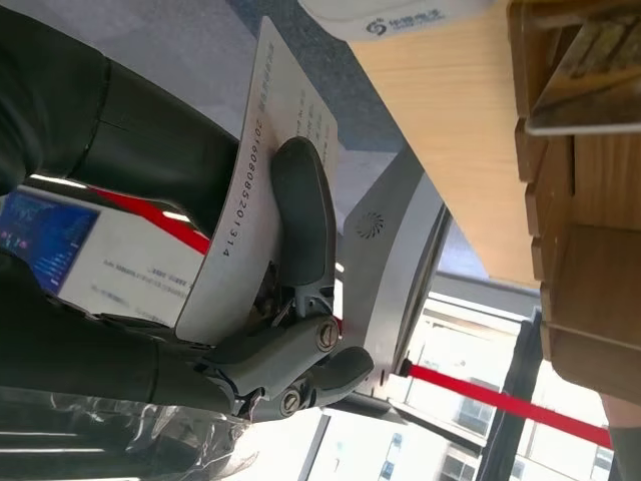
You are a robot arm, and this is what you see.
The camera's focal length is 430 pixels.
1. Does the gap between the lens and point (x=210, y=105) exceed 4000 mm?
no
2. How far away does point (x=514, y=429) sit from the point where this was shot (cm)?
about 317.5 cm
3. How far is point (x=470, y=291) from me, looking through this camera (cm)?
about 369.1 cm
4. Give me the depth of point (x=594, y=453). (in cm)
about 298.6 cm
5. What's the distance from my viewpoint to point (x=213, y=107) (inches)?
about 92.9 in
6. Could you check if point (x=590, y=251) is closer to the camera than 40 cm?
yes
